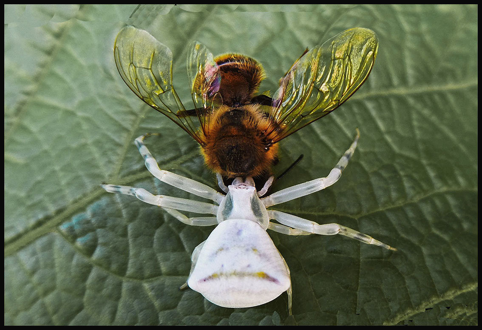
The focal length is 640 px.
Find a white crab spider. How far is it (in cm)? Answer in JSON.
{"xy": [241, 231], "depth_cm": 4.2}
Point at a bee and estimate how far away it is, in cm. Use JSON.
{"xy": [237, 97], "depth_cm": 4.5}
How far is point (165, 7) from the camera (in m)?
0.049
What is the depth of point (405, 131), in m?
0.048
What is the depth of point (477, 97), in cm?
4.8
